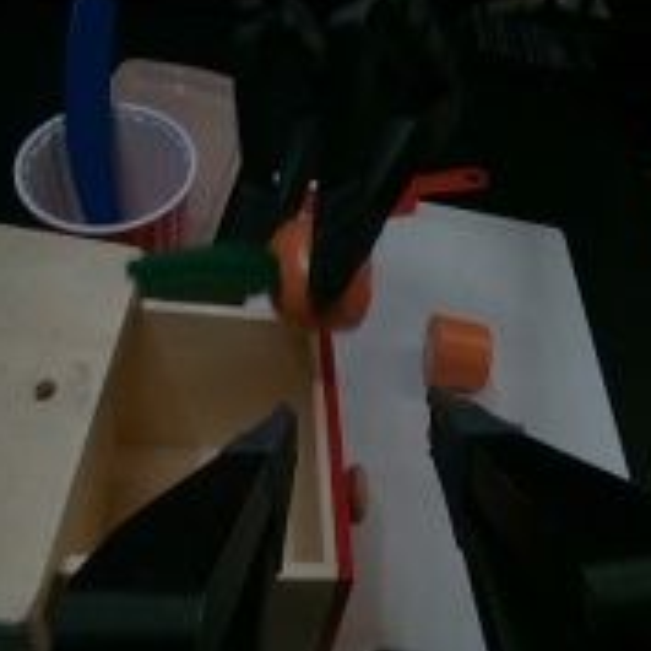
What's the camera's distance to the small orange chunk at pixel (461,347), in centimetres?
33 cm.
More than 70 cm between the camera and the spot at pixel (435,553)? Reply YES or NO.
NO.
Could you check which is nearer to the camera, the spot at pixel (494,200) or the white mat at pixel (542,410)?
The white mat at pixel (542,410).
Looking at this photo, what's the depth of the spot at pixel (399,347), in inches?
14 in.
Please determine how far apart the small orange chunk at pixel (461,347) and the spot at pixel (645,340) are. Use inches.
6 in.
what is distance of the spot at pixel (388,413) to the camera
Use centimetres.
33 cm.
